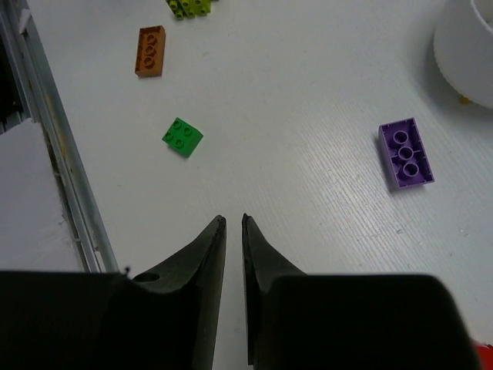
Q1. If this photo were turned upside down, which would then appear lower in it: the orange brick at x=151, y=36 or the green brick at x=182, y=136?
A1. the orange brick

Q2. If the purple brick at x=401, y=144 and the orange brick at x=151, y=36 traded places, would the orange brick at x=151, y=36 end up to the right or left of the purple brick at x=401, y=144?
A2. right

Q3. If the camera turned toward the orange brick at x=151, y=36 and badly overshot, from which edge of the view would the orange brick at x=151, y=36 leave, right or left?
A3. right

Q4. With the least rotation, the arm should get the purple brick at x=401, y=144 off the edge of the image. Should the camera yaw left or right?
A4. left

